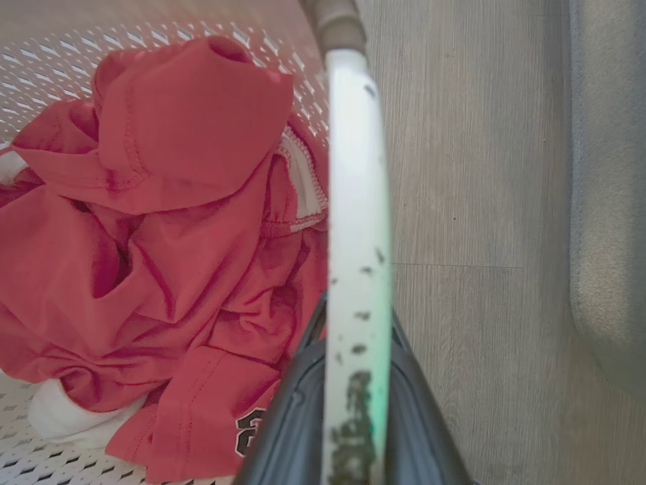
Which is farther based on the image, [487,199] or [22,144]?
[487,199]

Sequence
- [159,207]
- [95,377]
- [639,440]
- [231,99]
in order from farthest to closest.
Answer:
1. [639,440]
2. [95,377]
3. [159,207]
4. [231,99]

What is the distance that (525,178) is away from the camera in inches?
15.26

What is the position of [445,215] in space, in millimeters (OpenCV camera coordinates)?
(155, -33, 405)

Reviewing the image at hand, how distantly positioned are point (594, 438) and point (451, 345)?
193mm

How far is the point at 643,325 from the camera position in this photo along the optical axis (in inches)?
7.54

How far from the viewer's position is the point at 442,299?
39.9 centimetres

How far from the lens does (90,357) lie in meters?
0.209

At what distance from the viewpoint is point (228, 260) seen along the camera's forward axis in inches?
7.88

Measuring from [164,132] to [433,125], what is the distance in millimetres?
354

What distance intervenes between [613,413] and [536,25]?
19.03 inches

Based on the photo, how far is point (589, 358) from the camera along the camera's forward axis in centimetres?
36.1

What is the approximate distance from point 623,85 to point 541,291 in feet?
0.862

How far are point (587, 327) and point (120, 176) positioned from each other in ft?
1.134

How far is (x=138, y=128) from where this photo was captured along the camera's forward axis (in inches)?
5.88

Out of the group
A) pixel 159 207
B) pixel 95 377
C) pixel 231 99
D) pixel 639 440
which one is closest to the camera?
pixel 231 99

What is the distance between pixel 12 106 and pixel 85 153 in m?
0.077

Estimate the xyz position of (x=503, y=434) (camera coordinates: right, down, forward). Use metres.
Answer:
(0.212, 0.227, 0.373)

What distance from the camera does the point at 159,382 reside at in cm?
21.9

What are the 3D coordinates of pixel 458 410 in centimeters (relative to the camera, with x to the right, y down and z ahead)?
(16.2, 20.0, 38.3)

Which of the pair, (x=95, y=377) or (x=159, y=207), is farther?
(x=95, y=377)

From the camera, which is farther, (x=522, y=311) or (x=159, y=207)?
(x=522, y=311)

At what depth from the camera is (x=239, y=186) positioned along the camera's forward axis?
179mm
